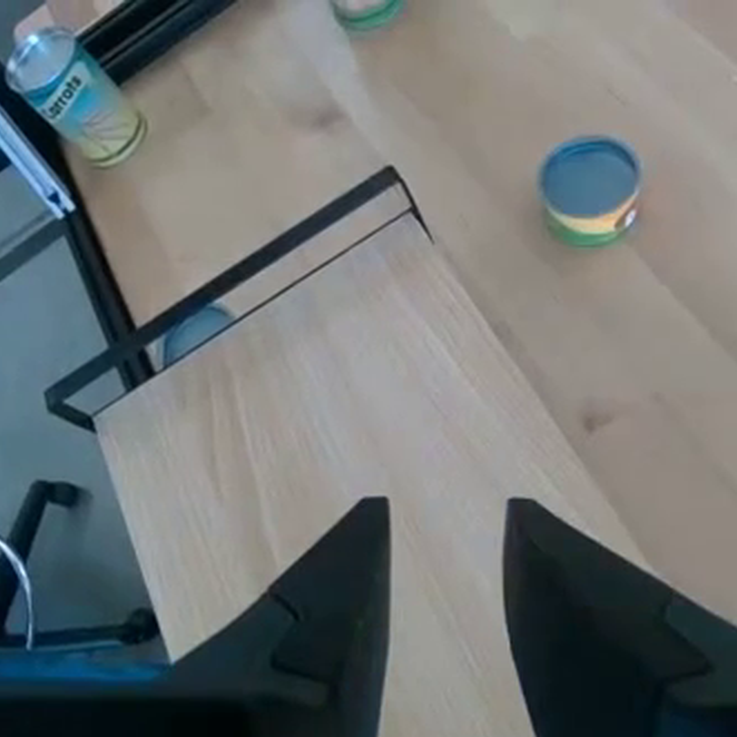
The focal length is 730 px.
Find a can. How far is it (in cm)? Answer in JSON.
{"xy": [56, 74], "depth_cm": 57.8}
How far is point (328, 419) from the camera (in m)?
0.33
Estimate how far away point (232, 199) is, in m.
0.60
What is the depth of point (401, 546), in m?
0.30
